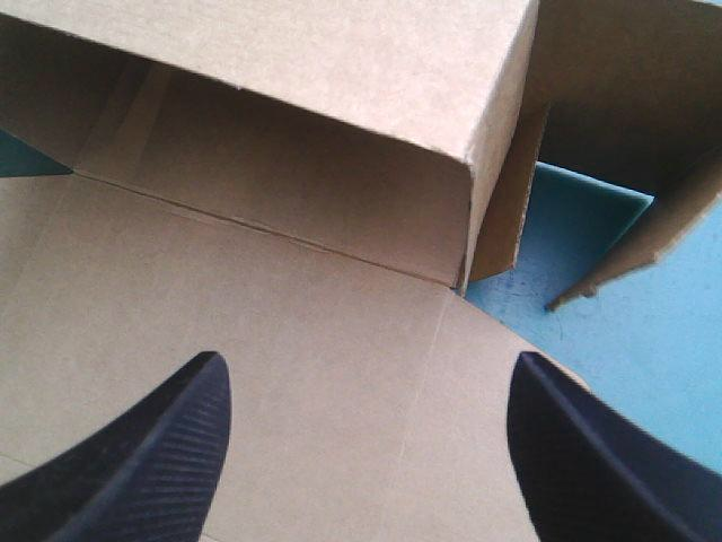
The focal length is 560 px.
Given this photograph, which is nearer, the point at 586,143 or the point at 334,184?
the point at 586,143

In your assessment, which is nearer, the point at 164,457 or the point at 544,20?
the point at 164,457

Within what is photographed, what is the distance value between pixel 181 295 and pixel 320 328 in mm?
93

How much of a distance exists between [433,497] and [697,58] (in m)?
0.25

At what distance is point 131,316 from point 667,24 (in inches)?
12.78

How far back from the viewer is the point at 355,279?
354mm

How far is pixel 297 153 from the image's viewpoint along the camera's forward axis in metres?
0.38

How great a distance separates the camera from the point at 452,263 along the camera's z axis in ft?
1.15

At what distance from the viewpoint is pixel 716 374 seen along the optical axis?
324 mm

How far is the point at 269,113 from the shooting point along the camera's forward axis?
38.8 cm

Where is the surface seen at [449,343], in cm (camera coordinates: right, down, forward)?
(5.5, 6.0, 34.0)

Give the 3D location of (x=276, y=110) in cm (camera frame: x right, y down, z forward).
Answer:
(-5.8, -9.4, 38.8)

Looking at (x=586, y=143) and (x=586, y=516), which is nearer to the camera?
(x=586, y=516)

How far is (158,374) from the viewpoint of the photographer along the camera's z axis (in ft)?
1.14

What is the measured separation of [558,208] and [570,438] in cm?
28.9

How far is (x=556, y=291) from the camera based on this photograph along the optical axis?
344 millimetres

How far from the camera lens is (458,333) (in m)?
0.34

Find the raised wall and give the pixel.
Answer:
(340, 68)
